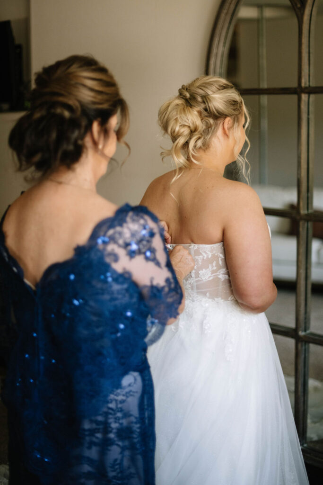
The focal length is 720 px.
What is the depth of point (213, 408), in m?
1.952
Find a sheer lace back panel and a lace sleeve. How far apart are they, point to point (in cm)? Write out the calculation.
Sheer lace back panel: at (207, 273), depth ≈ 197.0 cm
Lace sleeve: at (144, 263), depth ≈ 155.4 cm
Difference in the image plane ≈ 16.9 cm
Depth difference = 197.0 − 155.4 = 41.6 cm
Straight-line distance = √(difference in the image plane² + depth difference²) = √(16.9² + 41.6²) = 44.9 cm
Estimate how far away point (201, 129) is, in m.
1.937
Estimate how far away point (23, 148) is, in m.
1.567
